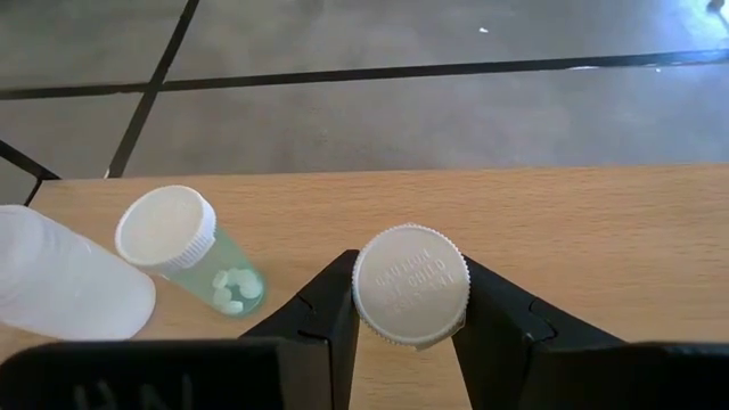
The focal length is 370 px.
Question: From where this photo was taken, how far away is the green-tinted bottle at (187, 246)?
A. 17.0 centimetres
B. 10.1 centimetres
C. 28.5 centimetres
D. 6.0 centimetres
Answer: B

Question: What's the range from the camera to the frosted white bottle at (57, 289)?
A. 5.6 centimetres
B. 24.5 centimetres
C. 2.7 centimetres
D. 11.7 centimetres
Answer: D

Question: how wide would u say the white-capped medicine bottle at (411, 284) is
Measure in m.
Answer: 0.026 metres

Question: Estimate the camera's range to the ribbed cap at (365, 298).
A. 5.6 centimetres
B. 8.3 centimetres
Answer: B

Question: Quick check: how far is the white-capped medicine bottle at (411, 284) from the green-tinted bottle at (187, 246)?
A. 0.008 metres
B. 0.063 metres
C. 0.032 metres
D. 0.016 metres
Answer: B

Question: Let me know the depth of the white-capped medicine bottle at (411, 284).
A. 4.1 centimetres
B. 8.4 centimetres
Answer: B

